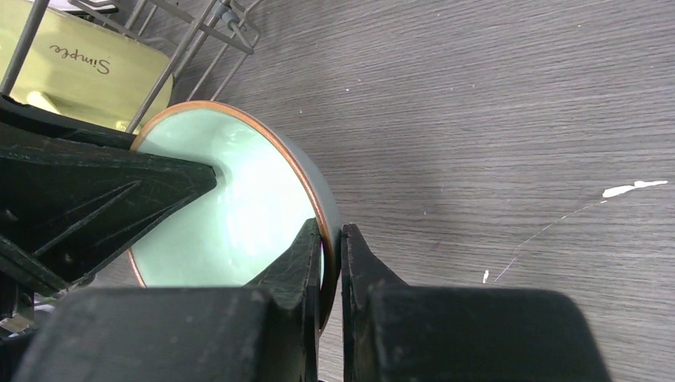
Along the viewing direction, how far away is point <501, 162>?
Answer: 8.3 inches
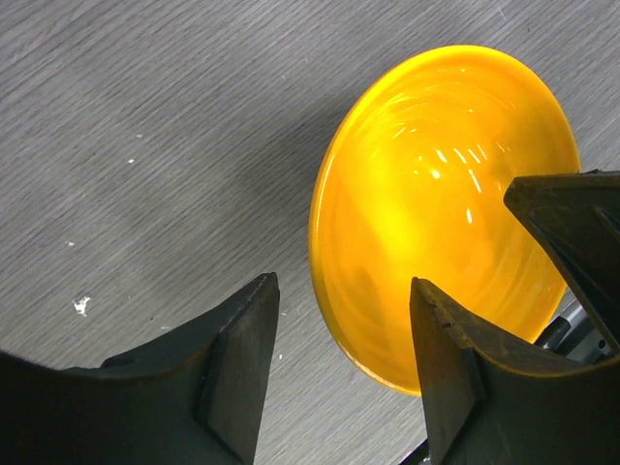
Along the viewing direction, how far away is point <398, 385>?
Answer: 5.7 inches
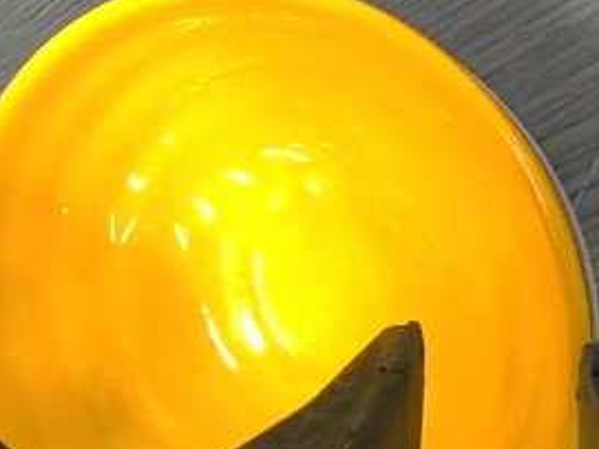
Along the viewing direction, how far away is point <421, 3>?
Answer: 9.2 inches
